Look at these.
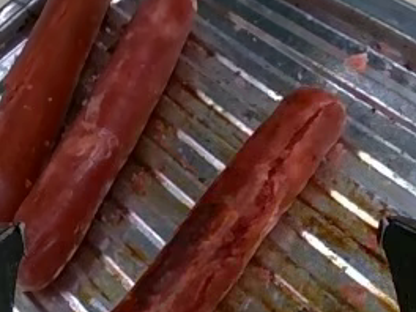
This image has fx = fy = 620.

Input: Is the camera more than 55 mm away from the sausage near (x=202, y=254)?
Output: Yes.
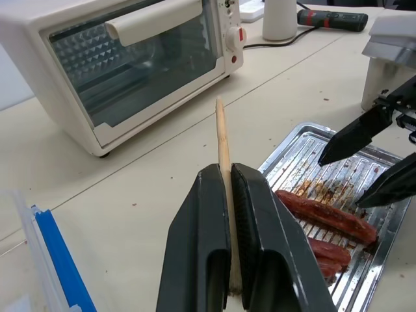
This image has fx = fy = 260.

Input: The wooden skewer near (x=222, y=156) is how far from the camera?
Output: 112 mm.
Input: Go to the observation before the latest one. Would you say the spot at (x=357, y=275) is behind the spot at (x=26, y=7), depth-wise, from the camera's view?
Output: No.
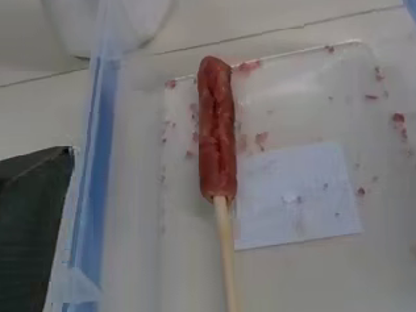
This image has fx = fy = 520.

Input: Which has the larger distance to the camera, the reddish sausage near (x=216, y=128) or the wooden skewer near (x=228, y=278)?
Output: The reddish sausage.
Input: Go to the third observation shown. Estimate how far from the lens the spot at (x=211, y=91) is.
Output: 271 mm.
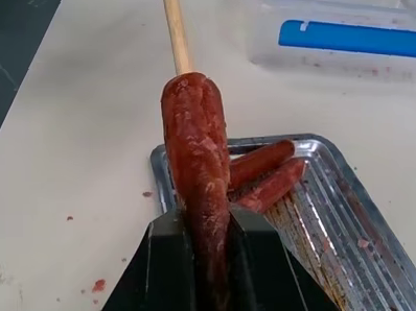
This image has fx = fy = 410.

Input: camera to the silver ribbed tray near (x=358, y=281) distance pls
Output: 227 mm.
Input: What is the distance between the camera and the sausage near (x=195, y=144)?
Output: 92 mm.
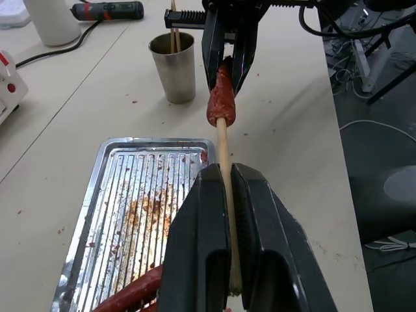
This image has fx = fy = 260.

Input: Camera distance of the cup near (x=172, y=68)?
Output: 333 mm.
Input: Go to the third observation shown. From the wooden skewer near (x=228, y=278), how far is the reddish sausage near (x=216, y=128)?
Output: 76 mm.
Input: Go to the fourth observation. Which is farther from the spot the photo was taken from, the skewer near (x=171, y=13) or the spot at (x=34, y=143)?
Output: The spot at (x=34, y=143).
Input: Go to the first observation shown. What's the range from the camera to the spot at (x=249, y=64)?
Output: 168 mm.
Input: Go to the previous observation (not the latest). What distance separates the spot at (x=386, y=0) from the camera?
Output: 506 mm.
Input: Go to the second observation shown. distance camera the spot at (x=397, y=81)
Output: 312 mm.
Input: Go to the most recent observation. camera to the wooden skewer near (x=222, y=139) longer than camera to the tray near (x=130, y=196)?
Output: No.
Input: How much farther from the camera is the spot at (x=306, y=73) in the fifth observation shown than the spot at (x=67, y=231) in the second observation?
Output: 121 mm.
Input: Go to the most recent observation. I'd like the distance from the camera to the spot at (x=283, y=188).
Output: 275 mm.
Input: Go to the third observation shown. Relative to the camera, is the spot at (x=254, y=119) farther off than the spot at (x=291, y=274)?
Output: Yes.
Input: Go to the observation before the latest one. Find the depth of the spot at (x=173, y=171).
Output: 94 mm.
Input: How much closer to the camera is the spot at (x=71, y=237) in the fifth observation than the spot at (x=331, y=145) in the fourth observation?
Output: 44 mm.
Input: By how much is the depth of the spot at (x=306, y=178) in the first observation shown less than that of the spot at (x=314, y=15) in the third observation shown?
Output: 165 mm.
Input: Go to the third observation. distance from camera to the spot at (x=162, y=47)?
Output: 314 mm.
